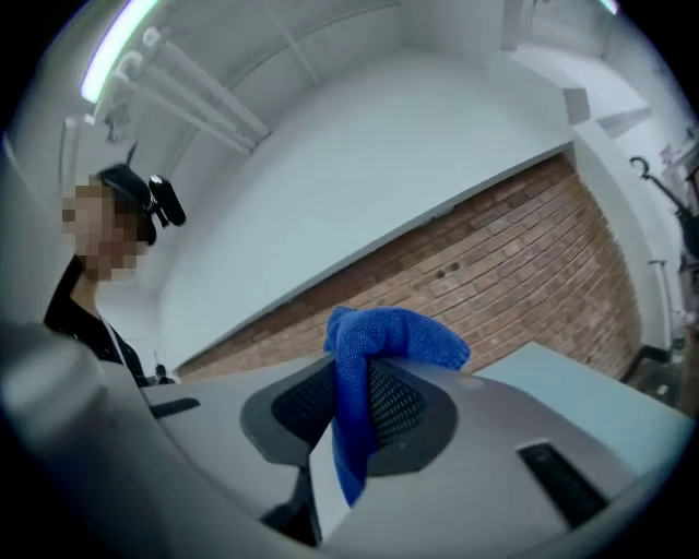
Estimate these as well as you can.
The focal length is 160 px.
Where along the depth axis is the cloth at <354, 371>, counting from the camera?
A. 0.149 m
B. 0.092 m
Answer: B
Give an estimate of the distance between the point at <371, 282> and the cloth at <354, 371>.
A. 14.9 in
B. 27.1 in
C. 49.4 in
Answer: B
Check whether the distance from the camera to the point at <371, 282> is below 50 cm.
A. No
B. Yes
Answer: A
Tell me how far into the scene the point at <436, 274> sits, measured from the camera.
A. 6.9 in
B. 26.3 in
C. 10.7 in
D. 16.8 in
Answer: B
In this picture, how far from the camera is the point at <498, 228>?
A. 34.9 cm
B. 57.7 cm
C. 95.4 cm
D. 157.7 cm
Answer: B
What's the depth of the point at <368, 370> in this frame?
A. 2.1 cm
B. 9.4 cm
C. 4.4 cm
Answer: B
